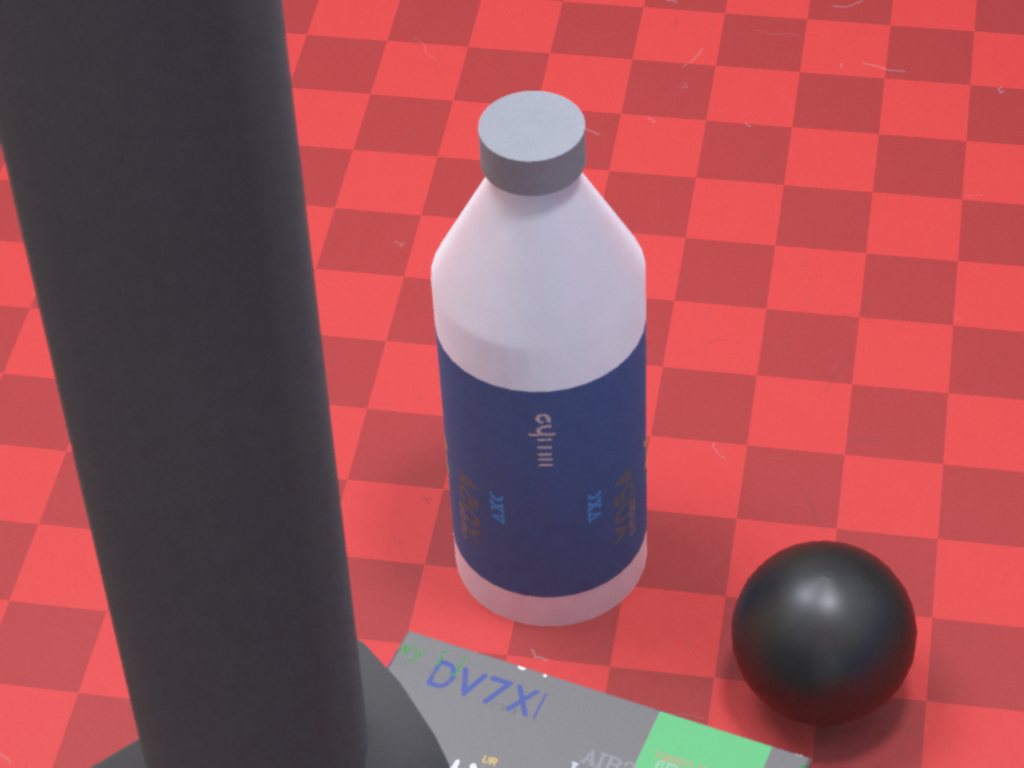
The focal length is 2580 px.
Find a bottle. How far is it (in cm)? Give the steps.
Pixel: (543, 375)
Endpoints: (438, 359), (645, 357)
Span in the image = √((645 - 438)² + (359 - 357)²) = 207 px
True span ≈ 6.2 cm
Distance = focal length × true span / span in the image = 2580 × 6.2 / 207 = 77.3 cm
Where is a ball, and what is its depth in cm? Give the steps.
Pixel: (824, 633)
Endpoints: (759, 567), (890, 698)
Span in the image = √((890 - 759)² + (698 - 567)²) = 185 px
True span ≈ 5.6 cm
Distance = focal length × true span / span in the image = 2580 × 5.6 / 185 = 78.1 cm
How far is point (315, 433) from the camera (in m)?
0.482
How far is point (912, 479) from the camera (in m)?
0.872
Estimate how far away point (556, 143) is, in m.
0.716
